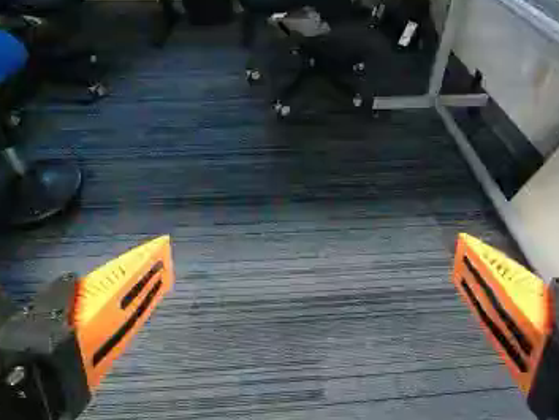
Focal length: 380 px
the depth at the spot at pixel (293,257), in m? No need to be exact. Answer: roughly 1.22 m
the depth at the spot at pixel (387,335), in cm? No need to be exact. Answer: roughly 104 cm
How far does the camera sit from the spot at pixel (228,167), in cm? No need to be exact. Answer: roughly 151 cm
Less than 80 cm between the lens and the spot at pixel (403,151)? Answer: no
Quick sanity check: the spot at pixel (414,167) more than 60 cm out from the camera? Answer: yes
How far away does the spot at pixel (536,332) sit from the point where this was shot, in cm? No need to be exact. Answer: roughly 12 cm
